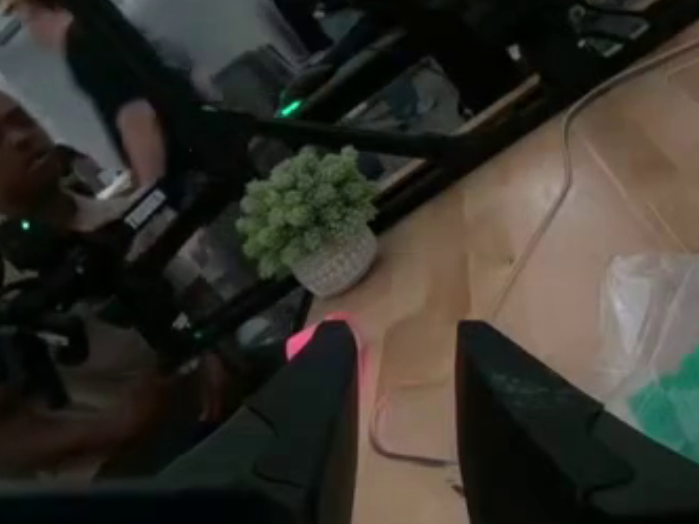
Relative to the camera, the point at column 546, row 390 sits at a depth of 0.08 m.
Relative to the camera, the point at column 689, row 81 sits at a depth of 0.56 m.
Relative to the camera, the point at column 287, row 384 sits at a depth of 0.08 m.
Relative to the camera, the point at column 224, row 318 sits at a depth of 0.90 m.
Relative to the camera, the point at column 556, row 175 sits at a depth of 0.59 m.
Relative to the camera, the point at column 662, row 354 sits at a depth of 0.28 m.
